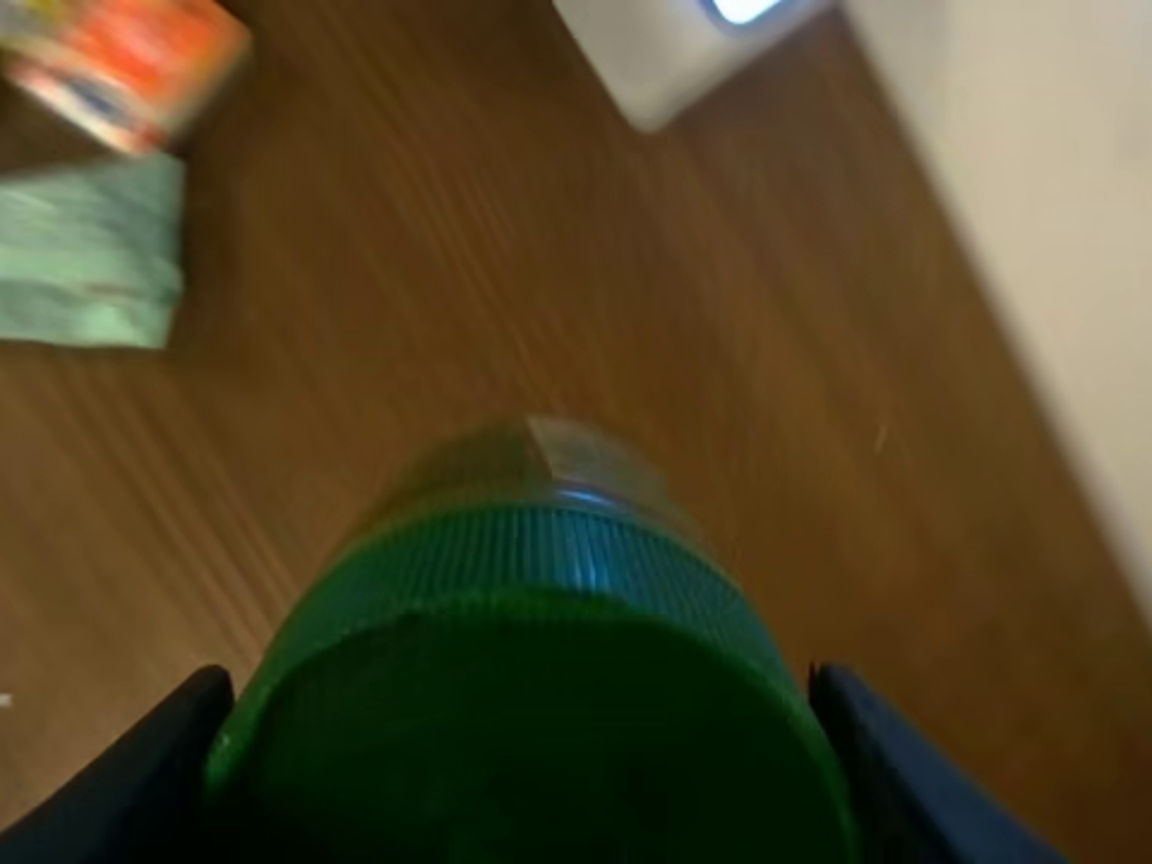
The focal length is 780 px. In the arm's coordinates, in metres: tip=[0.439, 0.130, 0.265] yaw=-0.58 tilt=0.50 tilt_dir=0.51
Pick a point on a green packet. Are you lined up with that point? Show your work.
Green packet: at (30, 255)
Spot straight below the gripper: (505, 715)
Gap right in the image ≈ -0.127 m
Gap up in the image ≈ 0.101 m
Image right, in the arm's axes = (cos(yaw), sin(yaw)) = (cos(-0.58), sin(-0.58)) = (0.836, -0.548)
Image up, in the arm's axes = (-sin(yaw), cos(yaw)) = (0.548, 0.836)
Move = gap right × image right + gap up × image up = -0.127 × (0.836, -0.548) + 0.101 × (0.548, 0.836) = (-0.051, 0.154) m
New position = tip + move = (0.439, 0.130) + (-0.051, 0.154) = (0.388, 0.284) m
Distance to move = √((-0.051)² + 0.154²) = 0.162 m
Lined up (within 0.02 m)? 0.162 ≥ 0.02, so no
